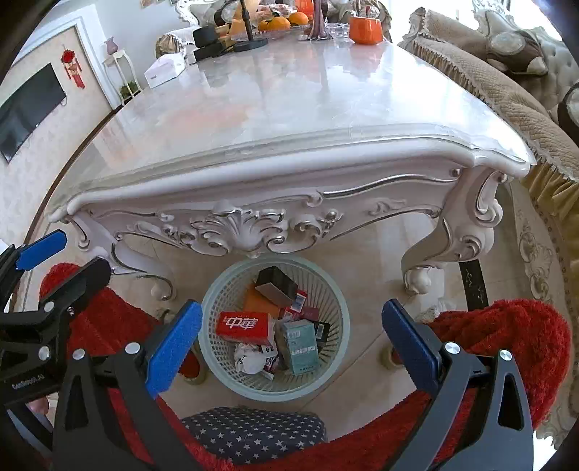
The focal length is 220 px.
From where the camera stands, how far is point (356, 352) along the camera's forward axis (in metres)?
0.486

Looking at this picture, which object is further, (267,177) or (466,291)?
(466,291)

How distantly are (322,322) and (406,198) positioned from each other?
0.866 ft

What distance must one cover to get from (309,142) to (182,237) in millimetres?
245

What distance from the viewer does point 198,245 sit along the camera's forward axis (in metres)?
0.327

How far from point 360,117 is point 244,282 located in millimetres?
353

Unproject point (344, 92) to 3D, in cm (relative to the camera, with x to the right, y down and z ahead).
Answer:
(5.5, -15.4, 19.4)

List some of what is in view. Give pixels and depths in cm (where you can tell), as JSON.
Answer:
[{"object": "orange pot", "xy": [366, 24]}, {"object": "carved white table", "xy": [362, 152], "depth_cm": 15.5}, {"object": "tissue box", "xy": [165, 71], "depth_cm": 38.8}, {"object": "scrolled table leg", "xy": [452, 246], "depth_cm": 30.3}, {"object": "dark box", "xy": [276, 286], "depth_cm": 37.8}, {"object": "teal box", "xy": [300, 344], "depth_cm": 32.7}]

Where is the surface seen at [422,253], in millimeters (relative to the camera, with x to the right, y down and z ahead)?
(261, 29, 393)

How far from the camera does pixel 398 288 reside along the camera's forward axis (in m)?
0.552

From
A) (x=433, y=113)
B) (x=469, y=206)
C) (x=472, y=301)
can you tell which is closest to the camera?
(x=433, y=113)

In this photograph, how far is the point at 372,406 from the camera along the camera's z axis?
40.5 cm

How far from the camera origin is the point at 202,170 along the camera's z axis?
0.539 ft

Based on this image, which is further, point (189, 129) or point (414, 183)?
point (414, 183)

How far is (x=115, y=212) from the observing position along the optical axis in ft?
0.895

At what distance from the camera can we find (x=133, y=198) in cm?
18.2

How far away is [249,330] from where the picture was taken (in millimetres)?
347

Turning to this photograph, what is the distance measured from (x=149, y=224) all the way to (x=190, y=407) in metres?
0.516
